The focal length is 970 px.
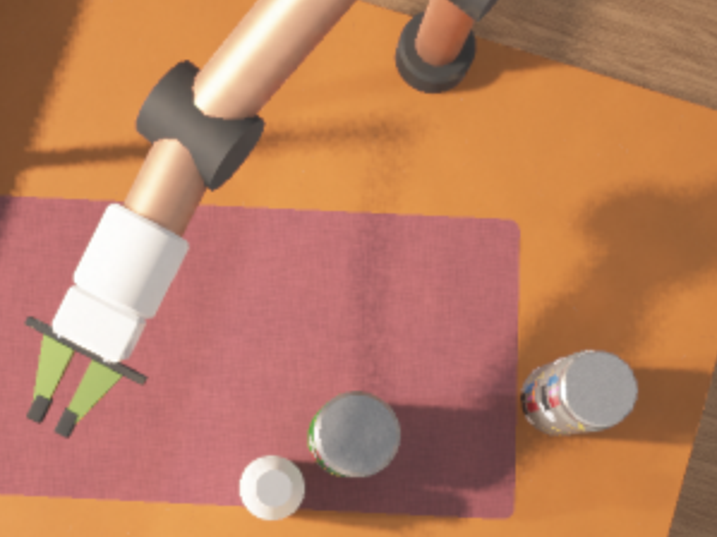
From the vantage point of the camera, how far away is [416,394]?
0.948m

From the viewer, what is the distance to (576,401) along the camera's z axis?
838mm

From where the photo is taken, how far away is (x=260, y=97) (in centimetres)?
60.8

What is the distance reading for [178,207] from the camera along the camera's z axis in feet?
2.024

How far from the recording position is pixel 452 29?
91.0 centimetres

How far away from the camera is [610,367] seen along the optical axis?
2.778 feet

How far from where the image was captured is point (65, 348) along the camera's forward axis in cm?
61.8
